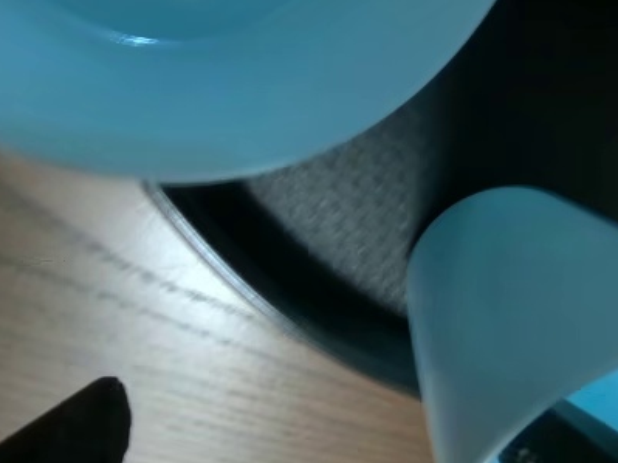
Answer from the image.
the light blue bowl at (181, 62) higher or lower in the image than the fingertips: higher
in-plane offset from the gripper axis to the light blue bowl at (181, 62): 3 cm left, then 6 cm up
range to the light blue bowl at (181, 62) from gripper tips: 7 cm
